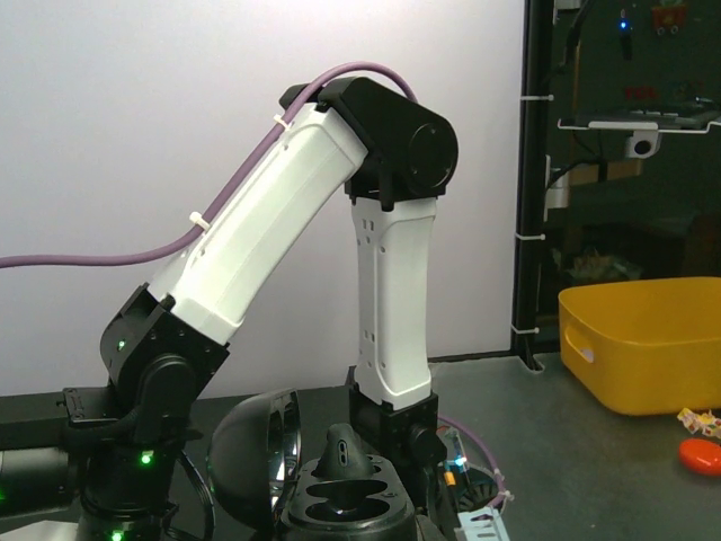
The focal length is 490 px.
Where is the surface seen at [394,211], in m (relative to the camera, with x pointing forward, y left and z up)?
(0.397, -0.027, 0.048)

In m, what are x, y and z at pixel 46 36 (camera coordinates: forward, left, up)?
(0.643, 0.420, 0.313)

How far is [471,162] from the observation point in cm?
75.4

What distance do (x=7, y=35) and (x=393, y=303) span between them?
0.638 meters

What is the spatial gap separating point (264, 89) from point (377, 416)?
1.585ft

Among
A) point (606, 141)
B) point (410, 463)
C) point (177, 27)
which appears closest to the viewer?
point (410, 463)

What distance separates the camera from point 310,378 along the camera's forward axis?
83.1cm

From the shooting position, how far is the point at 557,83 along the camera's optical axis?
0.705 m

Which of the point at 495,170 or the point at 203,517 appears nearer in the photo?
the point at 203,517

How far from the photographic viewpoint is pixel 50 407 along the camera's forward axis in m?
0.299

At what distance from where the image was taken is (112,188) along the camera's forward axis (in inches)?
28.00

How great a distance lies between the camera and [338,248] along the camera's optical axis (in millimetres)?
774

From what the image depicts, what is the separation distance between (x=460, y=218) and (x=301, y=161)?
0.477m

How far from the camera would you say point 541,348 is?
2.778ft

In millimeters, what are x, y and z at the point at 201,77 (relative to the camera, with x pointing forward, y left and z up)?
(681, 223, 270)

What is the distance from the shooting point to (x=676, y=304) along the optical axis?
81.8 centimetres

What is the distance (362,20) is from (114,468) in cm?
62.3

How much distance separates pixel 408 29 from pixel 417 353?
47.5 cm

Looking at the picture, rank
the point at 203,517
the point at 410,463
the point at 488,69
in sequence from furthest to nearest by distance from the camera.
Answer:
the point at 488,69 > the point at 203,517 > the point at 410,463

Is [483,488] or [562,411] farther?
[562,411]

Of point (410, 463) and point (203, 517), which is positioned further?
point (203, 517)

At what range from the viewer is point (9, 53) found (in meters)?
0.644

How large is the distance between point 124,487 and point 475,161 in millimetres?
632
